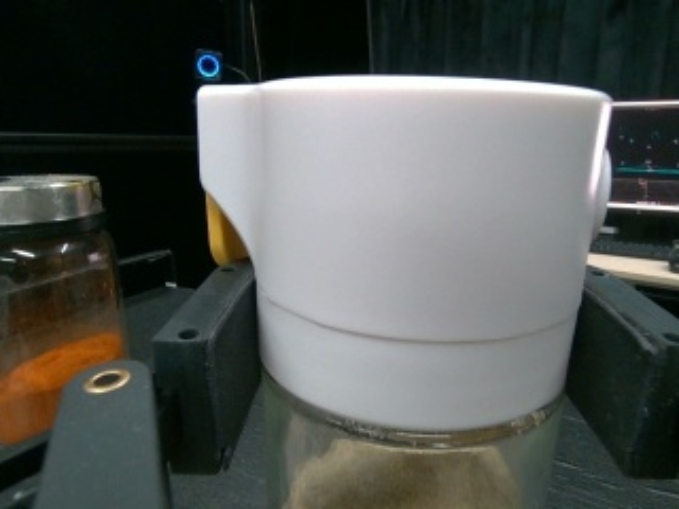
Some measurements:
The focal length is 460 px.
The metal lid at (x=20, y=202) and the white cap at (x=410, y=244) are 14.8 centimeters apart.
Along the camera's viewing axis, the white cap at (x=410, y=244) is 6.2 centimeters out.
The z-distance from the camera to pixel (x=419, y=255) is 6.3 centimeters.
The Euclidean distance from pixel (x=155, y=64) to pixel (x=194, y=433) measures 112.7 centimeters.
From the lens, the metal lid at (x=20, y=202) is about 15.6 centimeters away.
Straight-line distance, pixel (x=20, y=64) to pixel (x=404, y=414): 101.7 centimeters.
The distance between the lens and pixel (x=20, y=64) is 83.5 centimeters.
